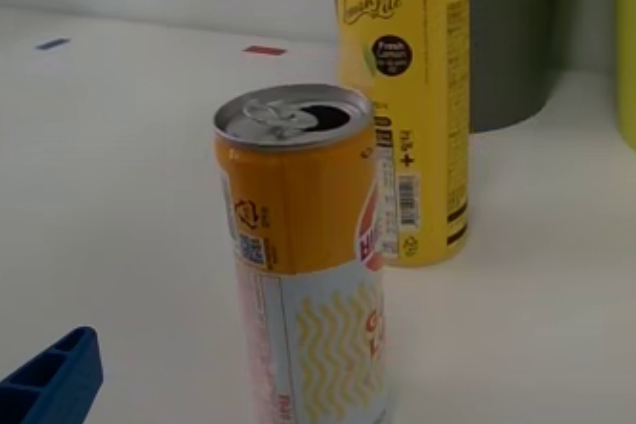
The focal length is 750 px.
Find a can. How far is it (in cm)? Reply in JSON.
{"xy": [298, 184], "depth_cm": 22.5}
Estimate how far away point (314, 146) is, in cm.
22.3
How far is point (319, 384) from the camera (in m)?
0.255
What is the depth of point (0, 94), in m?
0.667
